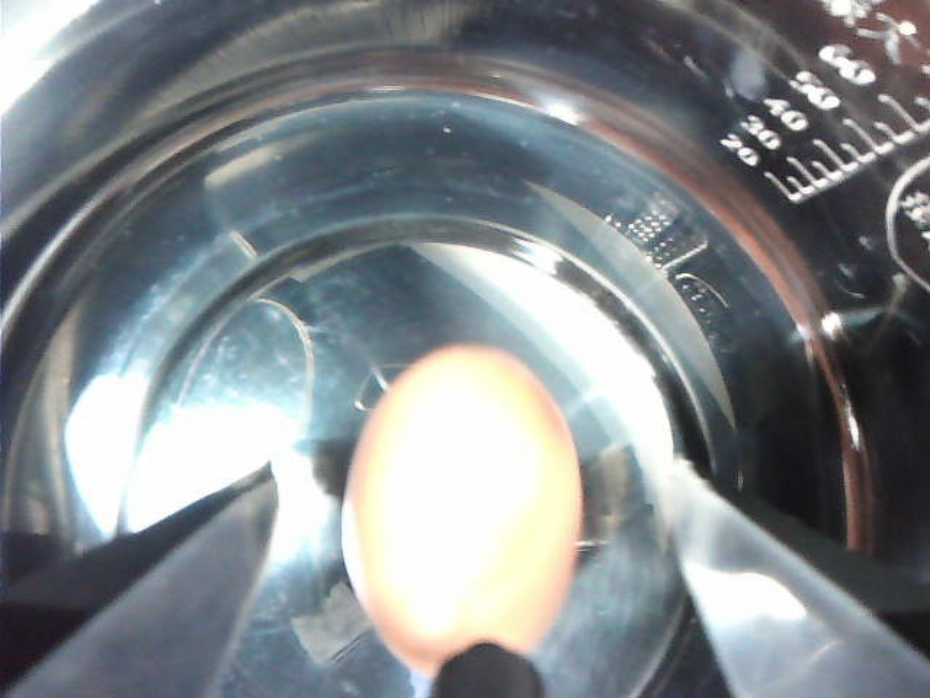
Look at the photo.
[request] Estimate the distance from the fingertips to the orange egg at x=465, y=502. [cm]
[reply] roughly 2.9 centimeters
